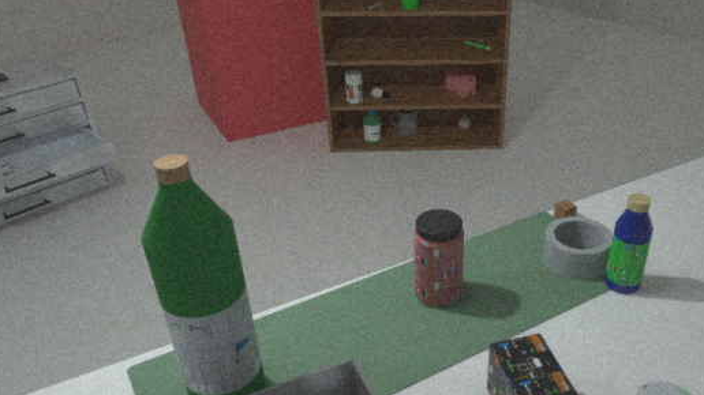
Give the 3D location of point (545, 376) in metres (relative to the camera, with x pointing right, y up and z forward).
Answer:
(0.208, -0.195, 0.686)

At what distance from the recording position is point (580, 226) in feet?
3.236

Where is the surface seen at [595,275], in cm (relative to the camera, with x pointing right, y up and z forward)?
(35.9, -11.6, 93.2)

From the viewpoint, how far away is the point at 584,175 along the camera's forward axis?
98.71 inches

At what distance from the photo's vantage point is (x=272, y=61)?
9.321 feet

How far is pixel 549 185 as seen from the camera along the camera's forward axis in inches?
96.61

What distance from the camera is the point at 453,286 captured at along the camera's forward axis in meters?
0.891

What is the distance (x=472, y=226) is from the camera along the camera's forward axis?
2.253 meters

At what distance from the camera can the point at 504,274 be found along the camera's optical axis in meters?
0.961

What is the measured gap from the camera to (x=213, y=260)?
0.671 meters

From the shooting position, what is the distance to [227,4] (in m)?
2.665

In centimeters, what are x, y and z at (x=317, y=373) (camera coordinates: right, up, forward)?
(-3.7, -19.3, 72.4)
